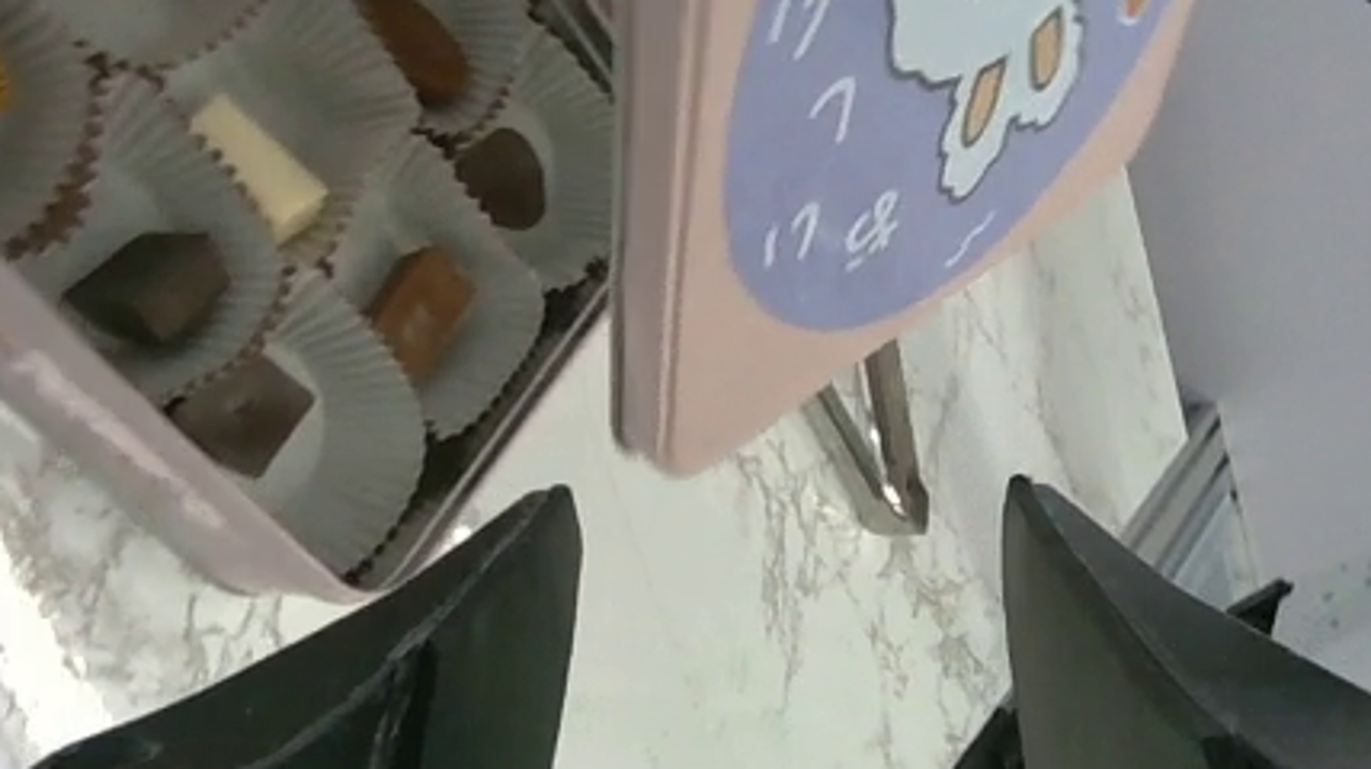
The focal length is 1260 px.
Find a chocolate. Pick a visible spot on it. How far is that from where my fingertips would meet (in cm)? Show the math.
Where the fingertips would meet: at (782, 510), depth ≈ 14.9 cm
Chocolate: at (161, 283), depth ≈ 28.8 cm
Forward = object depth - fingertip depth = 28.8 - 14.9 = 13.9 cm
Right of the fingertips ≈ -14.5 cm
Down from the fingertips ≈ -3.5 cm
Distance = √(forward² + right² + down²) = √(13.9² + (-14.5)² + (-3.5)²) = 20.4 cm
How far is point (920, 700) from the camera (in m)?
0.587
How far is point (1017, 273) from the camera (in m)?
0.698
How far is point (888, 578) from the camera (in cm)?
57.3
